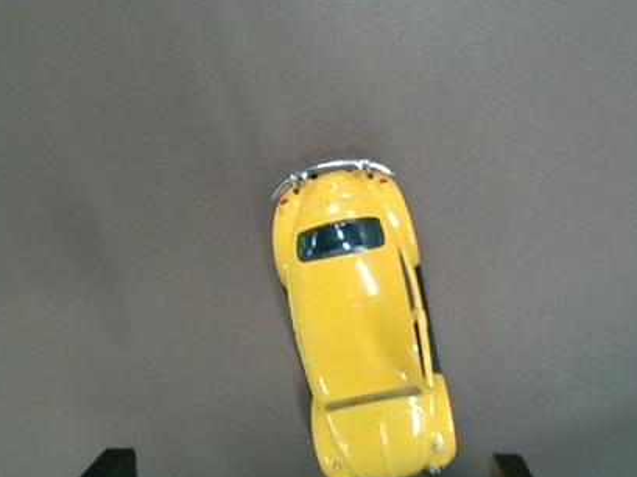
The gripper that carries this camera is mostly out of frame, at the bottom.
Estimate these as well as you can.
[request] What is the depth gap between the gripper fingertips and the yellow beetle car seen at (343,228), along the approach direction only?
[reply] Approx. 1.1 in.
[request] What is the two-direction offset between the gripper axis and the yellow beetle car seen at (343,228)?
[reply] Right by 0.3 in, up by 2.5 in.
